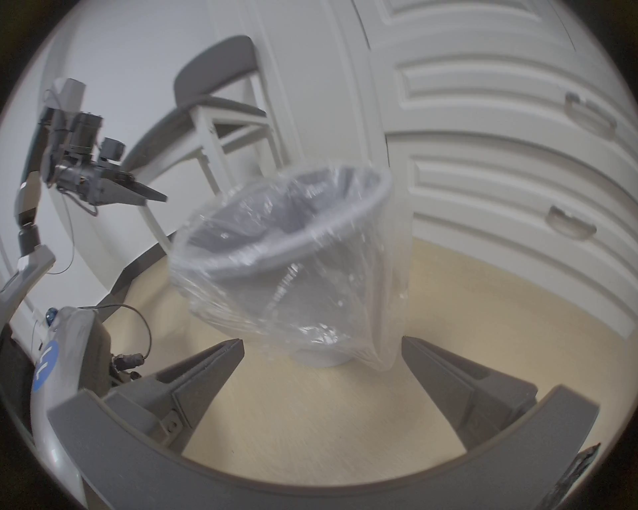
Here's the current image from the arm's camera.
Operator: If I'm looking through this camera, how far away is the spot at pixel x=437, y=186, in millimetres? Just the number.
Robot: 303
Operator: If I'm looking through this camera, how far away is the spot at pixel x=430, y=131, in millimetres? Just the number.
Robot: 240
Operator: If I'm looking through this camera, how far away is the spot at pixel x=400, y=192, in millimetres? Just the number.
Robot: 373
